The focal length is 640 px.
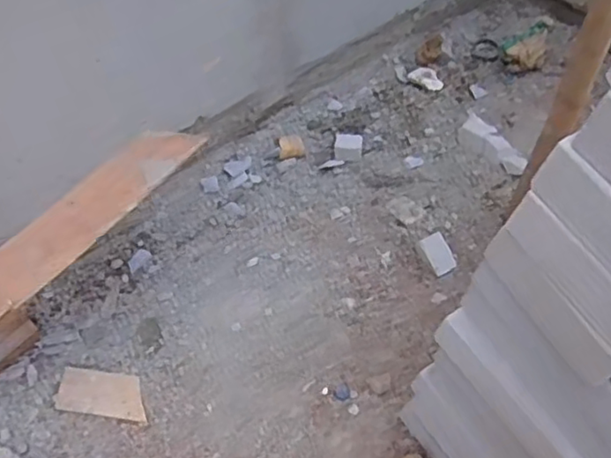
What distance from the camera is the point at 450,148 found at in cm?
196.5

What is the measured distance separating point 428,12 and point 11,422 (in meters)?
1.821

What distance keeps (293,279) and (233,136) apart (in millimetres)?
521

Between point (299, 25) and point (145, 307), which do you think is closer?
point (145, 307)

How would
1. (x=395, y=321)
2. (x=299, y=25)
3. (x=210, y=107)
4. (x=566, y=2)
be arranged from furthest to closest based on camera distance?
(x=566, y=2)
(x=299, y=25)
(x=210, y=107)
(x=395, y=321)

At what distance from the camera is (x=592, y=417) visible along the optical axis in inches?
31.58

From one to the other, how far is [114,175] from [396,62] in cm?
121.9

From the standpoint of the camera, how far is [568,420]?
0.842 metres

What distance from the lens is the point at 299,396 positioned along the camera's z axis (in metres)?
1.448

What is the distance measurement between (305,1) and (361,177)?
56.6 centimetres

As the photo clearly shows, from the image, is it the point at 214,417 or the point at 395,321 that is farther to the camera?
the point at 395,321

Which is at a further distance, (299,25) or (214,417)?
(299,25)

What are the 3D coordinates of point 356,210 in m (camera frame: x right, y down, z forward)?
(0.142, -0.050, 1.782)

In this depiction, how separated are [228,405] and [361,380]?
308 mm

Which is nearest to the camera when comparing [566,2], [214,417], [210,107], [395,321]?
[214,417]

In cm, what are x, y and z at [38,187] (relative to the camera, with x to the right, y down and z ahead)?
(-63.8, -10.0, 149.4)

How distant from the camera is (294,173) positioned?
1863 millimetres

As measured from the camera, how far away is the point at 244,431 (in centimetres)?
139.9

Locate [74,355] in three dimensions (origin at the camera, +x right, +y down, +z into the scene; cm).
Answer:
(-55.5, 30.4, 150.9)

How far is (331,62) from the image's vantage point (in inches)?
82.35

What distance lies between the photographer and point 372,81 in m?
2.130

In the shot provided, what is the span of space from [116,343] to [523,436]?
3.212 feet

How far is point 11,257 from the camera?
1.222 m
